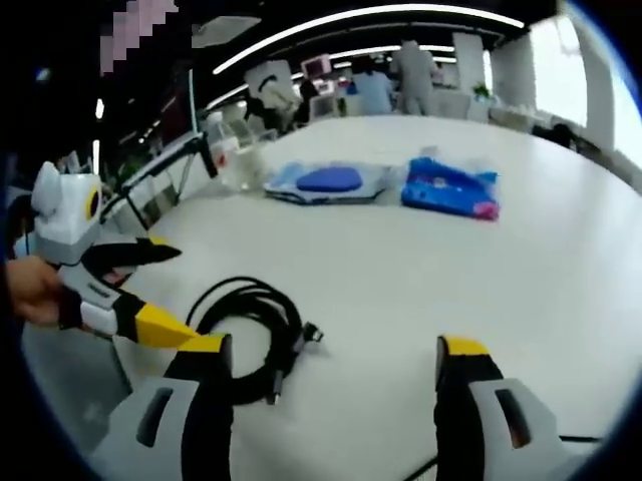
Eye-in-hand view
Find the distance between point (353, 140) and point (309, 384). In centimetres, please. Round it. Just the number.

58

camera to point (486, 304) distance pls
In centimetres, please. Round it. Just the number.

13

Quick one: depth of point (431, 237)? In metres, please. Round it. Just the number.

0.20

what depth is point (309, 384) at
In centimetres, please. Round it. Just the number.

12

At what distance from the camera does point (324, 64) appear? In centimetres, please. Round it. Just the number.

234

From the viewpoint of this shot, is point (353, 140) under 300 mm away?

no

